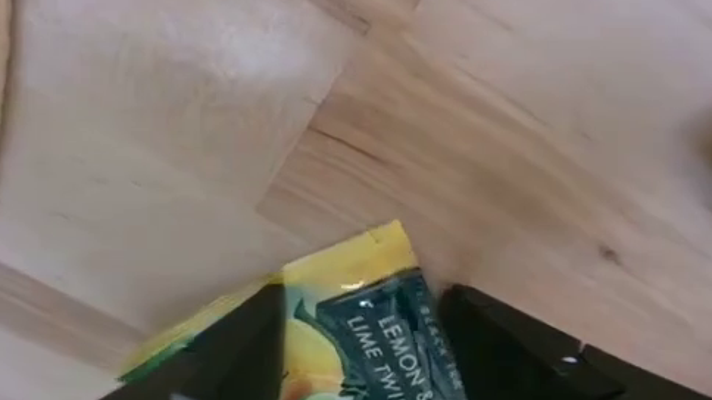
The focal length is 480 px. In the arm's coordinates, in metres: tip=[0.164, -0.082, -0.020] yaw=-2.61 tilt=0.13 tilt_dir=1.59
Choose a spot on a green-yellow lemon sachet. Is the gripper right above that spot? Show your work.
Green-yellow lemon sachet: at (371, 393)
Going straight down, the gripper lands at: (380, 312)
Offset right in the picture ≈ -0.001 m
Offset up in the picture ≈ -0.020 m
Picture right, in the arm's axes = (cos(yaw), sin(yaw)) = (cos(-2.61), sin(-2.61)) = (-0.862, -0.507)
Picture up, in the arm's axes = (-sin(yaw), cos(yaw)) = (0.507, -0.862)
Move = offset right × picture right + offset up × picture up = -0.001 × (-0.862, -0.507) + (-0.020) × (0.507, -0.862) = (-0.009, 0.018) m
New position = tip + move = (0.164, -0.082) + (-0.009, 0.018) = (0.155, -0.064) m
Length of the move = √((-0.009)² + 0.018²) = 0.02012 m
Lined up (within 0.02 m)? 0.02012 ≥ 0.02, so no
